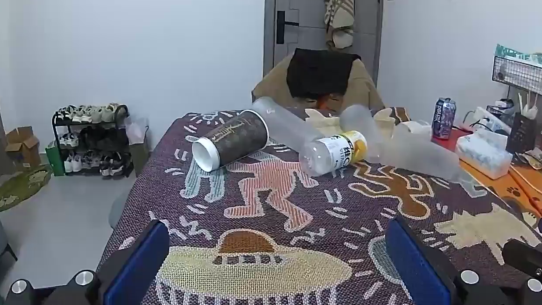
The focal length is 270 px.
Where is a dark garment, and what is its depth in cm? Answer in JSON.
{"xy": [315, 73], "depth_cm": 116.8}
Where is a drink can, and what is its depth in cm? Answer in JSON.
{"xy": [445, 110], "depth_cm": 65.0}
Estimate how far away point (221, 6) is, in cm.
164.1
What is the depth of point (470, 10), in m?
0.939
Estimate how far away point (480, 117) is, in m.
0.764
